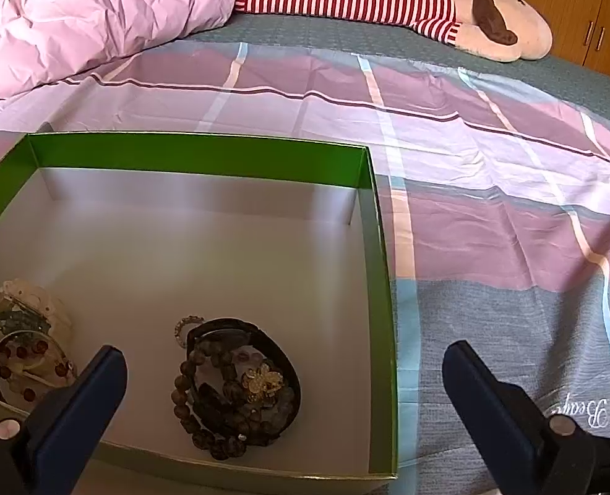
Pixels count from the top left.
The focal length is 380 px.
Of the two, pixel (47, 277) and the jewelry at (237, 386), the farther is pixel (47, 277).
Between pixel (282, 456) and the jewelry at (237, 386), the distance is 45 mm.
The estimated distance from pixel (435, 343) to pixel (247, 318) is 121 mm.
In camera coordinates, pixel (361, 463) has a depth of 175 mm.
